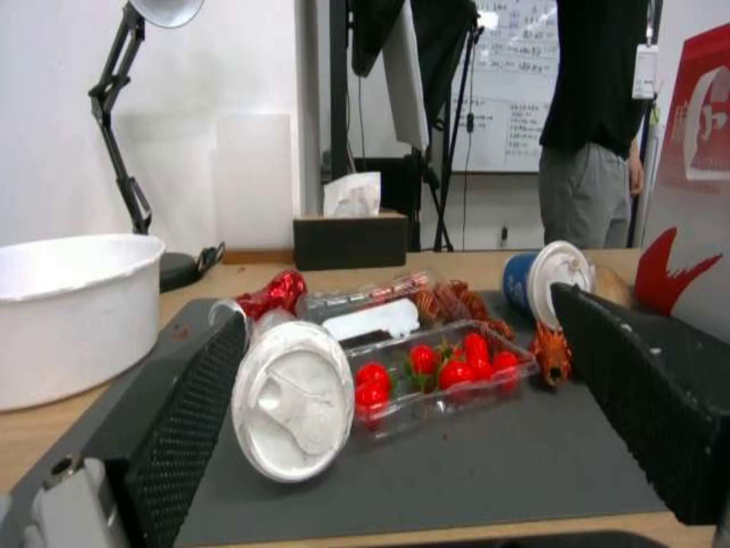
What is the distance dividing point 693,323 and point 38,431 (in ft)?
2.50

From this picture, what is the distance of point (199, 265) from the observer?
2.325ft

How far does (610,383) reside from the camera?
3.90 inches

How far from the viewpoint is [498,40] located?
252.5 cm

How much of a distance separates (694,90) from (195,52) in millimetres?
839

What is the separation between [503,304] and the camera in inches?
23.05

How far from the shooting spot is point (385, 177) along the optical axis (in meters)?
2.75

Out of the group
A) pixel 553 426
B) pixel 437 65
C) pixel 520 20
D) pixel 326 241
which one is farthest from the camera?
pixel 520 20

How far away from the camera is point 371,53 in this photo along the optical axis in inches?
45.45

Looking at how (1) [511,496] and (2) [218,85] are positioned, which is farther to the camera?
(2) [218,85]

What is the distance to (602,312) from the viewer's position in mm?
102

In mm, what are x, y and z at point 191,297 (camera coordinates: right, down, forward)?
(-286, 24, 622)

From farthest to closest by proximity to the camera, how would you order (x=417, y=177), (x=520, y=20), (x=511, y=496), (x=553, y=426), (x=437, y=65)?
(x=520, y=20) → (x=417, y=177) → (x=437, y=65) → (x=553, y=426) → (x=511, y=496)

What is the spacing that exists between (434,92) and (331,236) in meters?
0.80

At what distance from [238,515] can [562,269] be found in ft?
1.42

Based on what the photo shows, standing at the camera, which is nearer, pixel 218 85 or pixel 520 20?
pixel 218 85

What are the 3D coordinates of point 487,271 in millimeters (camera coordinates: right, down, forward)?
(252, -12, 751)

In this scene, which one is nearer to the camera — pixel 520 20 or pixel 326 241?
pixel 326 241

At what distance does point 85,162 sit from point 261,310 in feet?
1.99

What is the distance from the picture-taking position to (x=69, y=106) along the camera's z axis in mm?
760

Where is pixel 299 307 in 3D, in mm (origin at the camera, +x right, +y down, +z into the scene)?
(-78, 26, 460)

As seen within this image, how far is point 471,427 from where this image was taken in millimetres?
332

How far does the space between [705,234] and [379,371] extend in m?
0.45
